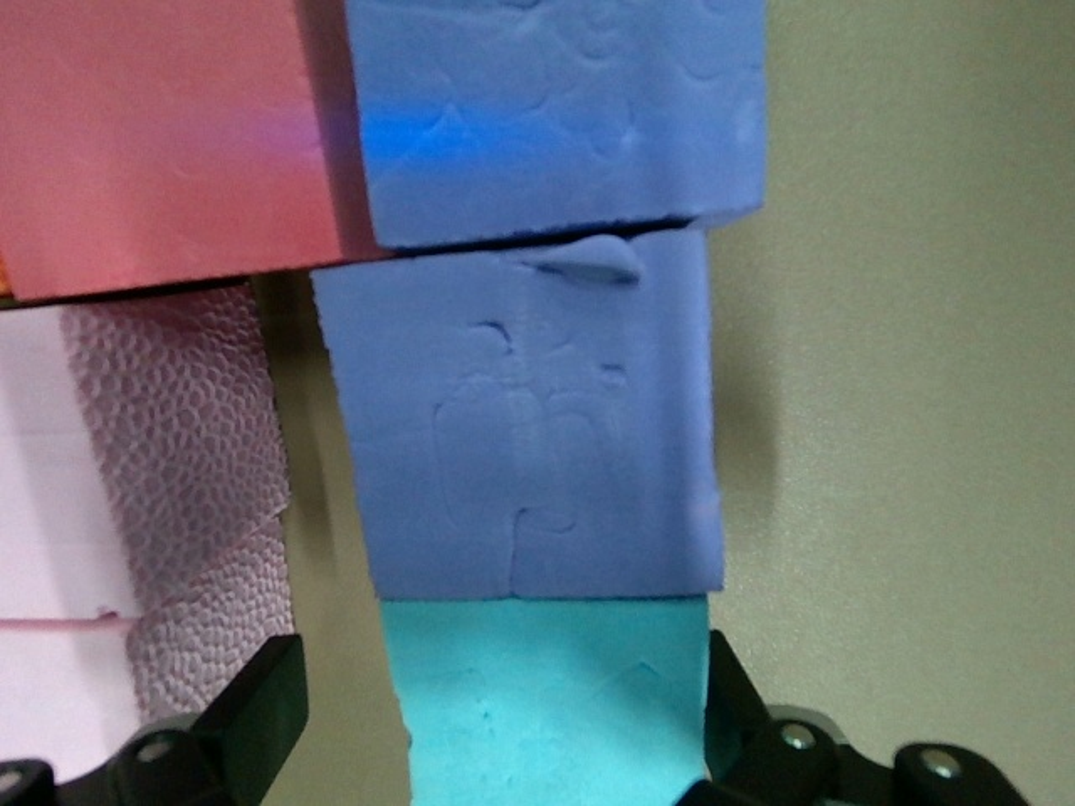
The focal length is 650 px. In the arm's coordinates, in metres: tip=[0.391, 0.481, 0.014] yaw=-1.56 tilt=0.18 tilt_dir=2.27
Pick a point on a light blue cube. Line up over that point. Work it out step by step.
Light blue cube: at (555, 707)
Where the gripper would land: (498, 642)
Gap right in the picture ≈ 0.019 m
Gap up in the picture ≈ 0.016 m (measured in the arm's xy plane; from this camera angle, the point appears below the landing spot)
Picture right, in the arm's axes = (cos(yaw), sin(yaw)) = (cos(-1.56), sin(-1.56)) = (0.011, -1.000)
Picture up, in the arm's axes = (-sin(yaw), cos(yaw)) = (1.000, 0.011)
Move = gap right × picture right + gap up × picture up = 0.019 × (0.011, -1.000) + 0.016 × (1.000, 0.011) = (0.016, -0.019) m
Goal = tip + move = (0.391, 0.481) + (0.016, -0.019) = (0.407, 0.462) m
Distance to move = √(0.016² + (-0.019)²) = 0.025 m
Lined up to begin with (within 0.02 m)? 0.025 ≥ 0.02, so no
